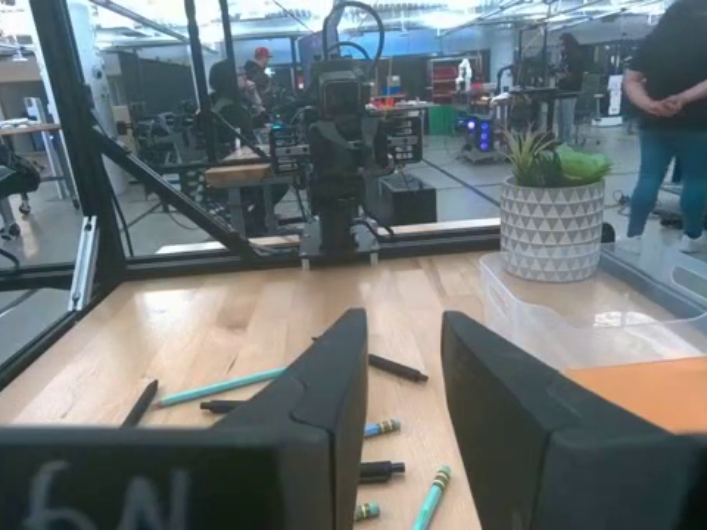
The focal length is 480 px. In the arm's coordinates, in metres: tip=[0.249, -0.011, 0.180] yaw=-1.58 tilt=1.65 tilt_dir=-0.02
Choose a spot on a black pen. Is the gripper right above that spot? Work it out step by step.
Black pen: pixel (143, 404)
Spot straight below the gripper: below the picture
Offset right in the picture ≈ -0.213 m
Offset up in the picture ≈ 0.272 m
Picture right, in the arm's axes = (cos(yaw), sin(yaw)) = (cos(-1.58), sin(-1.58)) = (-0.009, -1.000)
Picture up, in the arm's axes = (-sin(yaw), cos(yaw)) = (1.000, -0.009)
Move = offset right * picture right + offset up * picture up = -0.213 * (-0.009, -1.000) + 0.272 * (1.000, -0.009) = (0.274, 0.211) m
Target = tip + move = (0.249, -0.011) + (0.274, 0.211) = (0.523, 0.200) m
Distance to move = sqrt(0.274^2 + 0.211^2) = 0.346 m
Lined up (within 0.02 m)? 0.346 >= 0.02, so no
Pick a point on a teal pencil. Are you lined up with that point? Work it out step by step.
Teal pencil: pixel (192, 395)
Spot straight below the gripper: below the picture
Offset right in the picture ≈ -0.173 m
Offset up in the picture ≈ 0.283 m
Picture right, in the arm's axes = (cos(yaw), sin(yaw)) = (cos(-1.58), sin(-1.58)) = (-0.009, -1.000)
Picture up, in the arm's axes = (-sin(yaw), cos(yaw)) = (1.000, -0.009)
Move = offset right * picture right + offset up * picture up = -0.173 * (-0.009, -1.000) + 0.283 * (1.000, -0.009) = (0.285, 0.170) m
Target = tip + move = (0.249, -0.011) + (0.285, 0.170) = (0.534, 0.159) m
Distance to move = sqrt(0.285^2 + 0.170^2) = 0.332 m
Lined up (within 0.02 m)? 0.332 >= 0.02, so no
